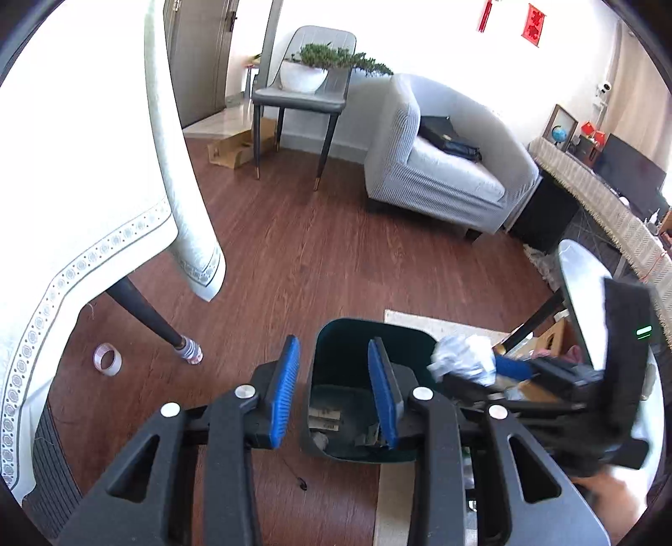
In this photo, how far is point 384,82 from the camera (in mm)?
1082

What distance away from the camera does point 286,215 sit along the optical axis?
100.5 centimetres

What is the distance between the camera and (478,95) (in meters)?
1.04

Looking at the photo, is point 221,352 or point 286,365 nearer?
point 286,365

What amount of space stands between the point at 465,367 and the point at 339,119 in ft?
4.90

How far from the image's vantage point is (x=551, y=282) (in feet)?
3.72

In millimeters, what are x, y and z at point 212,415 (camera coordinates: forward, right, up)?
(62, -35, -40)

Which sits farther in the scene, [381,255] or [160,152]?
[381,255]

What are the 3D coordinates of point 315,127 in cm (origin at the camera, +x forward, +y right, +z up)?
(135.6, -11.2, 89.9)

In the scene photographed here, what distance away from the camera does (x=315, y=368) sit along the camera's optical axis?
509 mm

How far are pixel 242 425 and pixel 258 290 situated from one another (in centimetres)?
70.8

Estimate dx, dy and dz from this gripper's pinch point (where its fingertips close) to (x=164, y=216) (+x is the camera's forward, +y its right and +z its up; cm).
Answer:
(7.5, -16.4, 9.4)

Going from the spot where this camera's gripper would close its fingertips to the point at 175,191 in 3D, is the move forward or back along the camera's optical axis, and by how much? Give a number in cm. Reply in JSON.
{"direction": "forward", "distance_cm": 9.5}

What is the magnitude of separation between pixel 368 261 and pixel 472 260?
55.4 centimetres

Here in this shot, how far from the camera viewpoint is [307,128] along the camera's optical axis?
1.36m

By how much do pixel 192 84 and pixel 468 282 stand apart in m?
2.34

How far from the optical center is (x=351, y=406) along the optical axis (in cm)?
56.3

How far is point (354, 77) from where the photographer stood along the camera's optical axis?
3.519 ft

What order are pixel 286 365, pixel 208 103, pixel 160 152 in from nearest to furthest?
pixel 286 365 < pixel 160 152 < pixel 208 103

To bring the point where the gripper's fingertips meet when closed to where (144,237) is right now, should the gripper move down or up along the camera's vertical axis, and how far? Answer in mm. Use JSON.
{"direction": "up", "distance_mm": 73}

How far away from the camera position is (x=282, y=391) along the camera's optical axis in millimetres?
82

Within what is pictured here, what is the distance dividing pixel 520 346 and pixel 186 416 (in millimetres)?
634

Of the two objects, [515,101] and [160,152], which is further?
[515,101]

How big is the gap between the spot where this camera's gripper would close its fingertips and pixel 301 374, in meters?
0.52

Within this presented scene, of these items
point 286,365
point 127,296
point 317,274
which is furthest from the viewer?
point 317,274

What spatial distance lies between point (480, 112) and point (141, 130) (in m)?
1.46

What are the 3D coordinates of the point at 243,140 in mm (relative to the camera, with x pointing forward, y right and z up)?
(1321, -539, 824)
